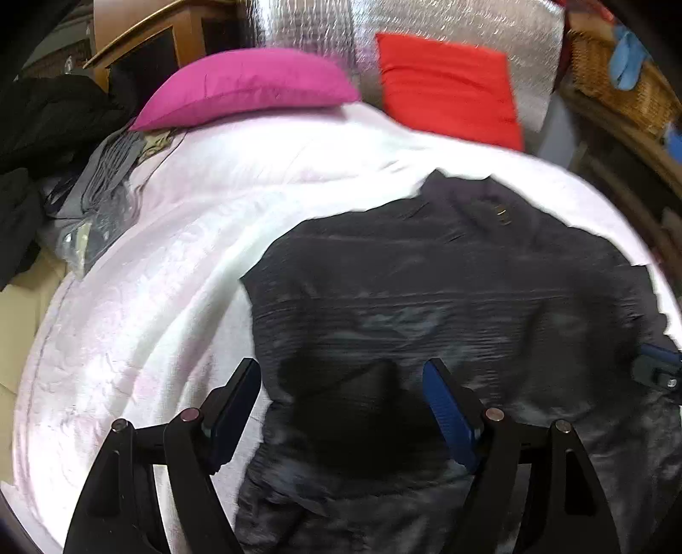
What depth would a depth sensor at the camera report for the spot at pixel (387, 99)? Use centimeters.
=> About 49.0 cm.
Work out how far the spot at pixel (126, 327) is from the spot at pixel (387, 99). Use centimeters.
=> About 66.3 cm.
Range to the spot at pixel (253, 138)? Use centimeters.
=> About 34.1 cm.
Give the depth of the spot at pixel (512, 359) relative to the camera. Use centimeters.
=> About 13.0 cm.
